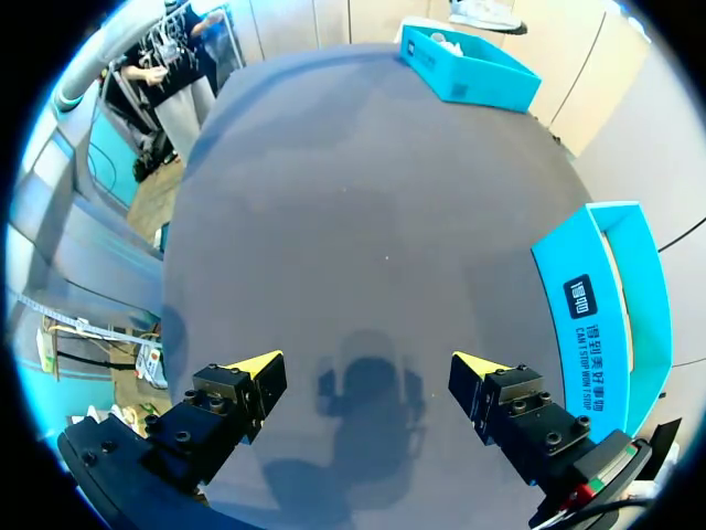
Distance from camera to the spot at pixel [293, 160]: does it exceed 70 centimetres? No.
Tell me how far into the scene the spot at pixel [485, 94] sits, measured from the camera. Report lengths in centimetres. 40.9
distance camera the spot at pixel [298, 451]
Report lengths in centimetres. 23.0
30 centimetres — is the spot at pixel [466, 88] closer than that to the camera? No.
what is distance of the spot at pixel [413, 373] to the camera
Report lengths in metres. 0.265
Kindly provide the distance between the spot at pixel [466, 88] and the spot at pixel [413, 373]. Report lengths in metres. 0.614
